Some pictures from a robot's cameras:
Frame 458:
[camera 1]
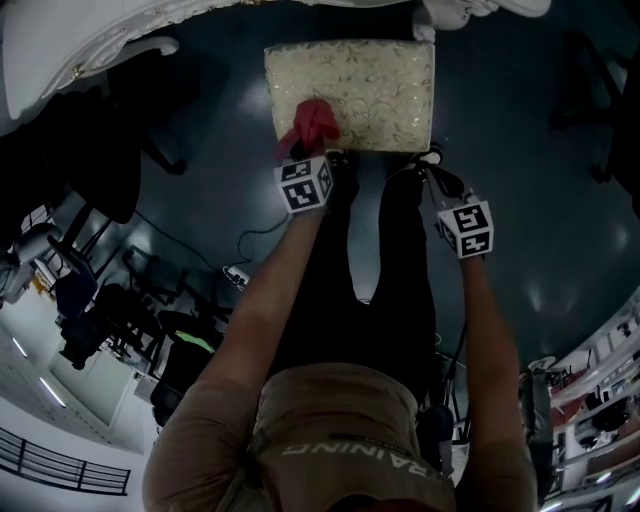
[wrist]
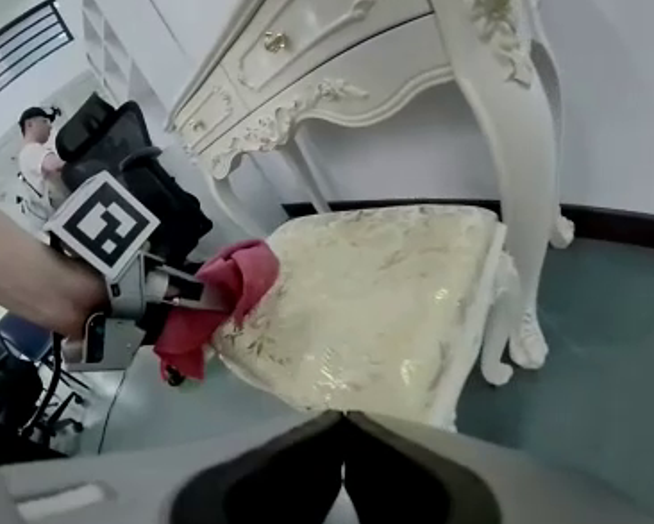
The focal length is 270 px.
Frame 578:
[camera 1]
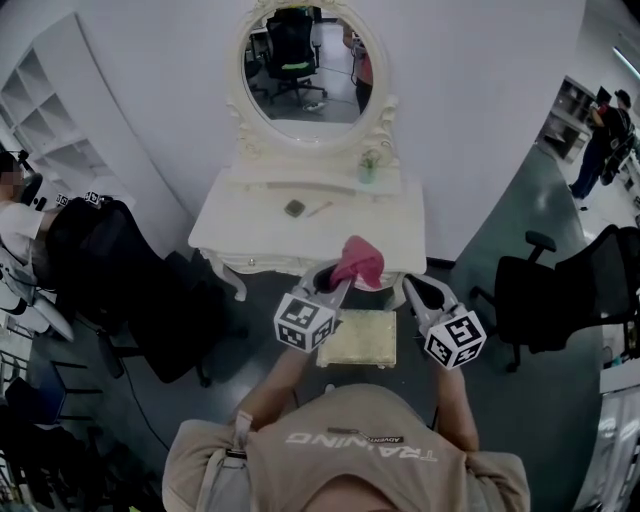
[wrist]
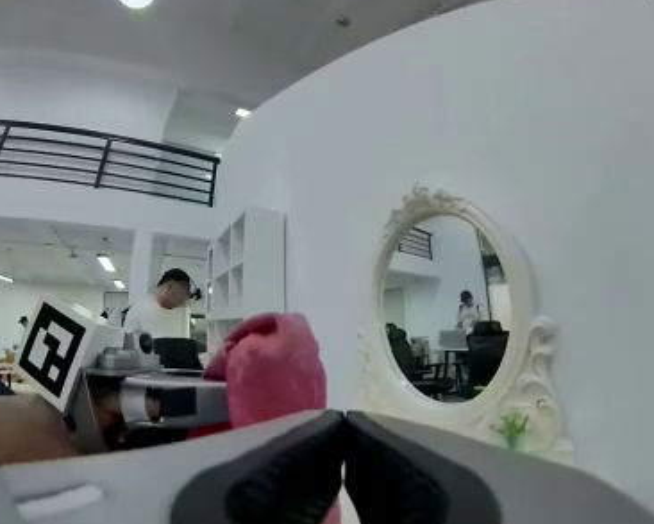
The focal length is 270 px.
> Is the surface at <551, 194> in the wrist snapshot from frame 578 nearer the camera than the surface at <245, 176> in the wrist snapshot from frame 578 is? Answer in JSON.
{"value": true}
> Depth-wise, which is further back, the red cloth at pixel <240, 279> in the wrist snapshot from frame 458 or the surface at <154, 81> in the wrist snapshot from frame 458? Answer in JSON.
{"value": "surface at <154, 81> in the wrist snapshot from frame 458"}
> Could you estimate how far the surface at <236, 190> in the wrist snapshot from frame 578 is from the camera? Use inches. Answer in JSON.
{"value_in": 111}
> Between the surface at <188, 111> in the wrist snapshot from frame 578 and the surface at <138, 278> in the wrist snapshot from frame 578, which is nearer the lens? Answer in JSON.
{"value": "surface at <138, 278> in the wrist snapshot from frame 578"}
